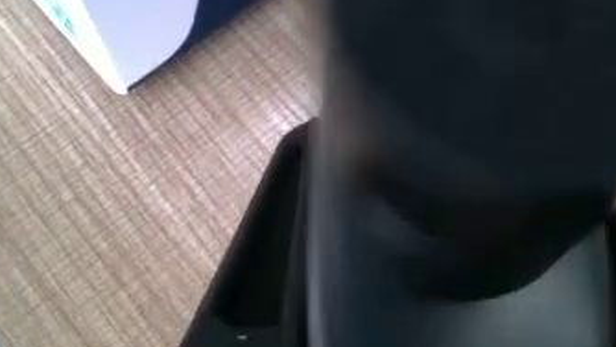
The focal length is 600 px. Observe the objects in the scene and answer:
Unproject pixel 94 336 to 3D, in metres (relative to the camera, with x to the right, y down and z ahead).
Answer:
(-0.058, 0.045, 0.171)

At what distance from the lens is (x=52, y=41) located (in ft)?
0.690

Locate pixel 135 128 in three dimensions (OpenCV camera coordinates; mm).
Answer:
(-53, -14, 194)

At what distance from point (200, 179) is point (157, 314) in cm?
4.1

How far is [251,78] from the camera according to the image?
19.6 centimetres

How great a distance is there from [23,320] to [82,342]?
0.019m

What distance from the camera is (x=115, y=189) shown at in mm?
187

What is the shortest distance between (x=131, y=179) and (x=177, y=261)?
0.031 m

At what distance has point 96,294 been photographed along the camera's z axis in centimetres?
17.6

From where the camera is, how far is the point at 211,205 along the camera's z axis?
18.1 centimetres

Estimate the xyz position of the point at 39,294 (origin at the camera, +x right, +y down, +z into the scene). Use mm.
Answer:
(-76, 34, 178)

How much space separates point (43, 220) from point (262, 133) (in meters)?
0.070

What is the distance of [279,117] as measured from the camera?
189mm

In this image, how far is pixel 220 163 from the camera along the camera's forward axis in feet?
0.611

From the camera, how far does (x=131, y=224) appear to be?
0.598ft

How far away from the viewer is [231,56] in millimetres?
199
